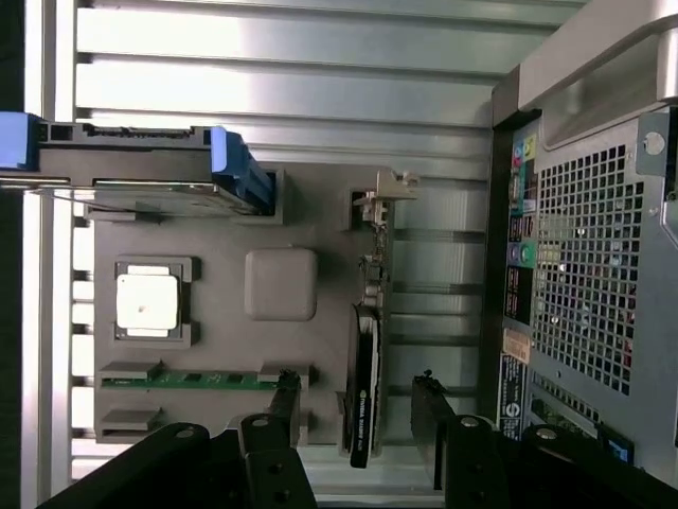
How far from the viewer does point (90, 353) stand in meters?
0.310

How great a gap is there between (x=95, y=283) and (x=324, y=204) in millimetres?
176

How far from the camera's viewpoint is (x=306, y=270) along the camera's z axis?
167 mm

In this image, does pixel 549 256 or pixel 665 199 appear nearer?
pixel 665 199

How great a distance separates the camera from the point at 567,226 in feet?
0.743

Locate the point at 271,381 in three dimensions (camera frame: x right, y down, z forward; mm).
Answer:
(-46, 84, 288)

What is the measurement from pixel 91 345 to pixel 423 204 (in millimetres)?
270

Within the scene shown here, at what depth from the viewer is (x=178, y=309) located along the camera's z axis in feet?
0.954

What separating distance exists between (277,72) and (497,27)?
6.62 inches

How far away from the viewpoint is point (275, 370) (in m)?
0.297

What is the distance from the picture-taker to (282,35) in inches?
12.03

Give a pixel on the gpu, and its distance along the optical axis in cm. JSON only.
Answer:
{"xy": [364, 365], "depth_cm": 23.5}

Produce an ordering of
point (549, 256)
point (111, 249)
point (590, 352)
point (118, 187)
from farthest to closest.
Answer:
point (111, 249) > point (549, 256) > point (590, 352) > point (118, 187)

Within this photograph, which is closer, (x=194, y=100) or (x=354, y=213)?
(x=354, y=213)

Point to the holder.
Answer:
[222, 227]

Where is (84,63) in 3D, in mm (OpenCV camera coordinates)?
(-188, -145, 305)

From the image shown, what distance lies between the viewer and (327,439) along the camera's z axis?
31.3cm

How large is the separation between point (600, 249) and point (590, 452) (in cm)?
13.8

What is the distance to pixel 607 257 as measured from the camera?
196mm
